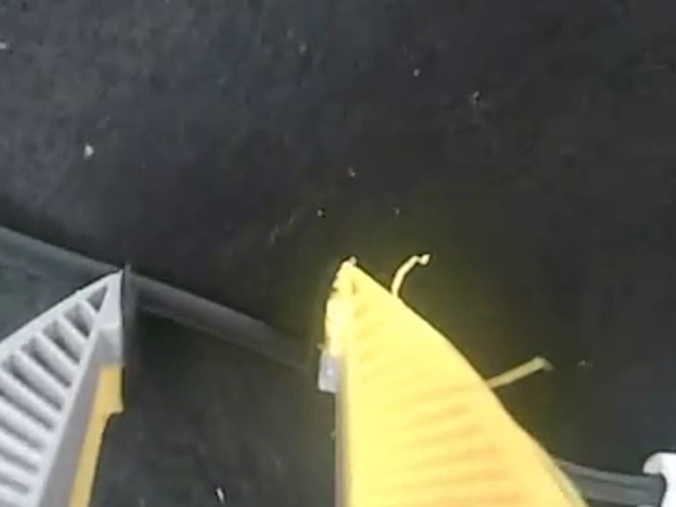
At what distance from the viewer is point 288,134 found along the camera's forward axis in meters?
0.119

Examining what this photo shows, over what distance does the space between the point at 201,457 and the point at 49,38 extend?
0.066 m

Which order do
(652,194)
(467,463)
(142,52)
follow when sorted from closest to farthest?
(467,463)
(142,52)
(652,194)

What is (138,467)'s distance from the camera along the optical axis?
0.128 meters

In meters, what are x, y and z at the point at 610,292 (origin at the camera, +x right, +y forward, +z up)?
(0.041, 0.137, -0.006)

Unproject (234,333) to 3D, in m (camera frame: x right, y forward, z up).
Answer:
(-0.015, 0.126, -0.012)

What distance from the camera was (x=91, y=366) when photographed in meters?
0.104

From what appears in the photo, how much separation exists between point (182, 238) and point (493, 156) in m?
0.047

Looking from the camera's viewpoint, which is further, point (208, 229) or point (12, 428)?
point (208, 229)

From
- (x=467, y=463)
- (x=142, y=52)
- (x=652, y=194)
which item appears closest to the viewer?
(x=467, y=463)

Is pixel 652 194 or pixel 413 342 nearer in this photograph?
pixel 413 342

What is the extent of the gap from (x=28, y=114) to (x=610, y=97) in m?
0.083

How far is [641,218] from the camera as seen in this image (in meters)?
0.135

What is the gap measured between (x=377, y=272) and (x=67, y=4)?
5.9cm

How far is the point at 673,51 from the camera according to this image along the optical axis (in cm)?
12.9

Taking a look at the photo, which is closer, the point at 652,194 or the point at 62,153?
the point at 62,153

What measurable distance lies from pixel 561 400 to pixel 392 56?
0.198ft

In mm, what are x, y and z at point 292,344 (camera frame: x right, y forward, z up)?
(-7, 128, -14)

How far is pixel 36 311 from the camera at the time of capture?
4.65 inches

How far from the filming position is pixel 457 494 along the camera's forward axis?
84mm

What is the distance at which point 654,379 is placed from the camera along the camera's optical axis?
0.468 ft

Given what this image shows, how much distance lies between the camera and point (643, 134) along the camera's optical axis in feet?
0.431
